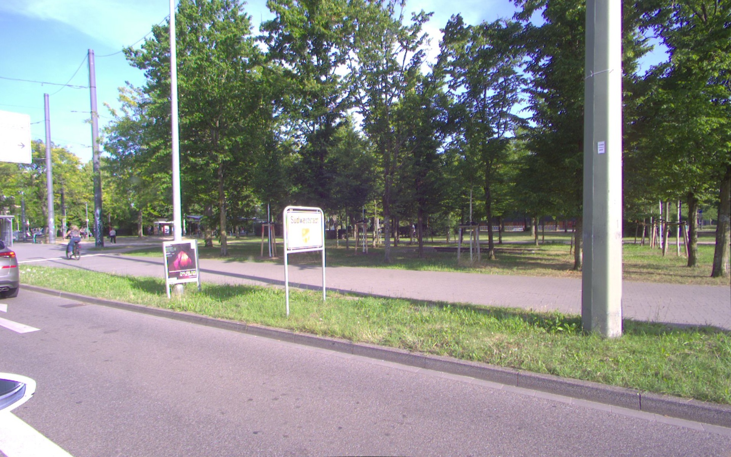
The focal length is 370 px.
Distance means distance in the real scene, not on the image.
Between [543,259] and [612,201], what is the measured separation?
422 inches

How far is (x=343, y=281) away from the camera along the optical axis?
30.8ft

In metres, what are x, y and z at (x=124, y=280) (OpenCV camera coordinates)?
(-6.66, 1.20, 10.33)

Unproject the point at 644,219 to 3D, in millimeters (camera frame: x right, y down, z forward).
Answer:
(6387, -340, 8580)

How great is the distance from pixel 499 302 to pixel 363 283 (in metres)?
3.31

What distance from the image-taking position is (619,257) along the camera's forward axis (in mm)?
4557

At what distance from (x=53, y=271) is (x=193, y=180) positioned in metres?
6.13

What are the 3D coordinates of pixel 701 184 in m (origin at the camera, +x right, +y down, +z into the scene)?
(8.39, -1.22, 9.35)

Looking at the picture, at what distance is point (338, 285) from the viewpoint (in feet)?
29.1

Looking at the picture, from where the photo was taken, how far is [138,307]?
24.9 ft

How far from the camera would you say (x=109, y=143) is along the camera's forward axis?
23336 mm

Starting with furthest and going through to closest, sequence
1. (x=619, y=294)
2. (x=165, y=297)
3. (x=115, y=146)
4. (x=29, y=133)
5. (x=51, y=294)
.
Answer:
1. (x=115, y=146)
2. (x=29, y=133)
3. (x=51, y=294)
4. (x=165, y=297)
5. (x=619, y=294)

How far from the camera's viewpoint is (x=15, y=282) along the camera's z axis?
889 cm

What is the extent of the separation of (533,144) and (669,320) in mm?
5627

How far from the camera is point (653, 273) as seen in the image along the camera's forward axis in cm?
968

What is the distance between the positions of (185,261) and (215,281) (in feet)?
5.48

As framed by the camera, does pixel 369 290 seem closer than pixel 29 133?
Yes

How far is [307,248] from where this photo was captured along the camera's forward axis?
21.5 feet

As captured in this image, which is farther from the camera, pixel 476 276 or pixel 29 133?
pixel 29 133

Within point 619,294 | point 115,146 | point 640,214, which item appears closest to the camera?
point 619,294

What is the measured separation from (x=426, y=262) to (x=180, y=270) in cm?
780

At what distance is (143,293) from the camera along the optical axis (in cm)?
854
